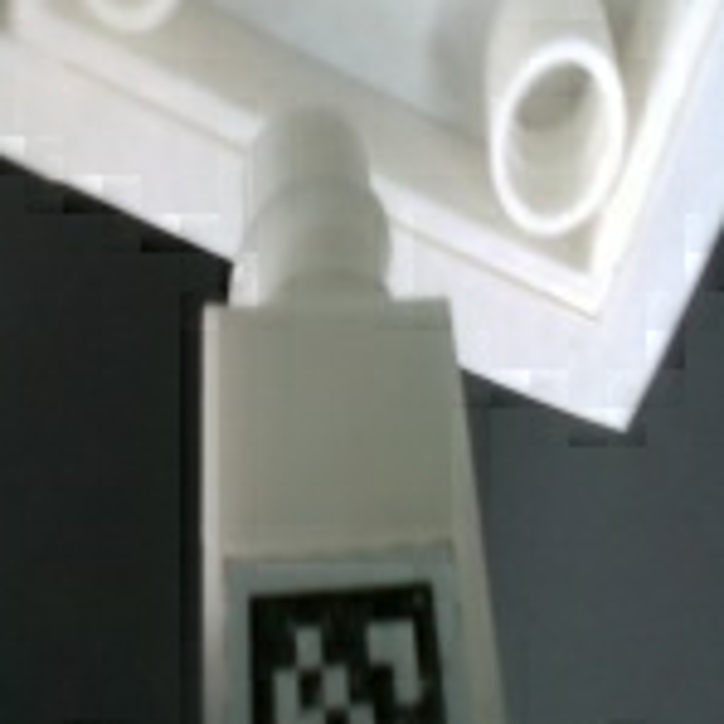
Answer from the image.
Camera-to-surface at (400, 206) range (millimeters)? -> 212 millimetres
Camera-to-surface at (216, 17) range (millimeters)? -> 218 millimetres
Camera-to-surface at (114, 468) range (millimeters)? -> 289 millimetres
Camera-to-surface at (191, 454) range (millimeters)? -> 286 millimetres
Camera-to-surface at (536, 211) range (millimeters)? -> 212 millimetres
